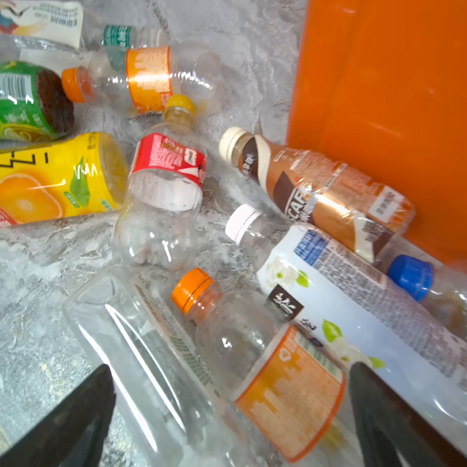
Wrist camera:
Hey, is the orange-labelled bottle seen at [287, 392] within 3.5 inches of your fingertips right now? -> yes
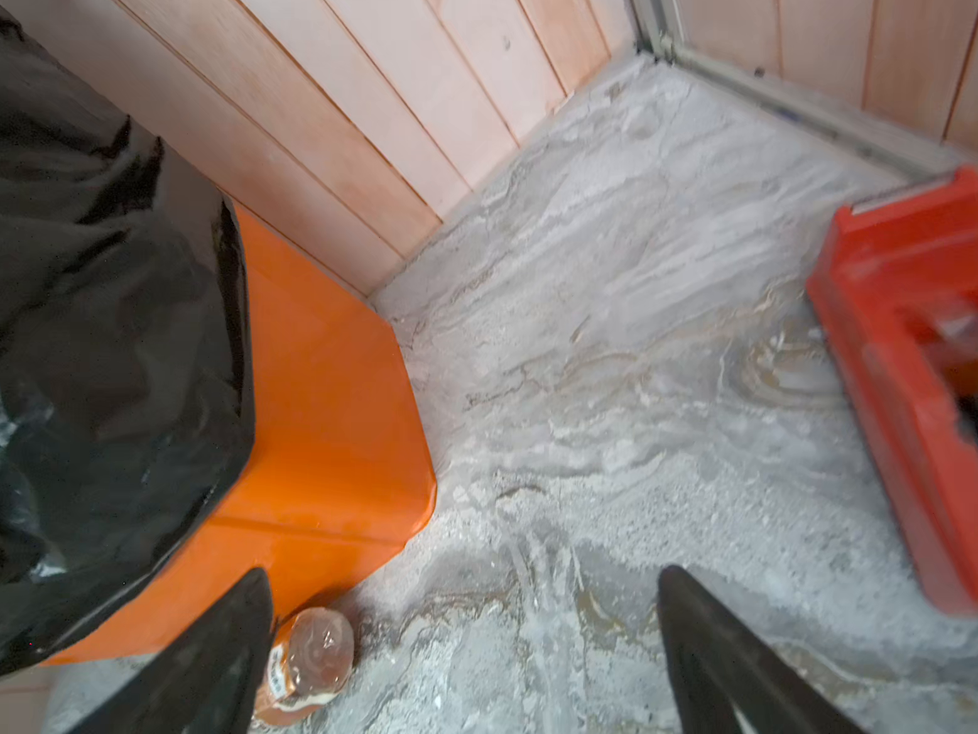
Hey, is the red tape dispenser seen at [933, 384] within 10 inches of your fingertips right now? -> yes
